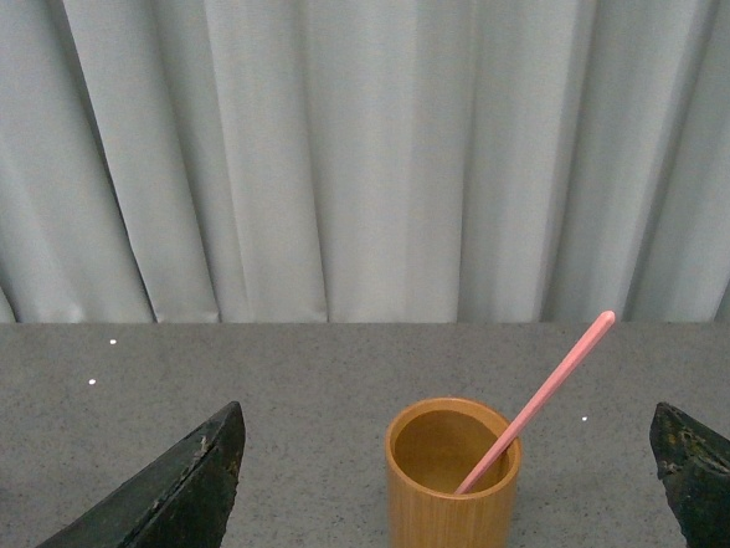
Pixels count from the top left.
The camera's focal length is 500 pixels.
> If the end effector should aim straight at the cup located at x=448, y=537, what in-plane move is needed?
Right 0.021 m / down 0.191 m.
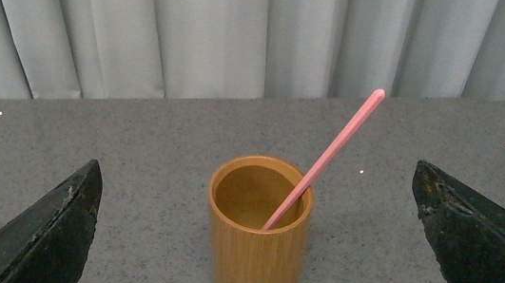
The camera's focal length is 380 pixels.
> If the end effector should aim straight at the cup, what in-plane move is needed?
Right 0.019 m / down 0.188 m.
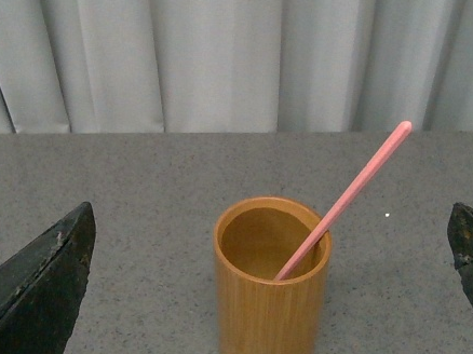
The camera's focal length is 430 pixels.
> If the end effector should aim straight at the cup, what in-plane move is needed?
Right 0.018 m / down 0.189 m.
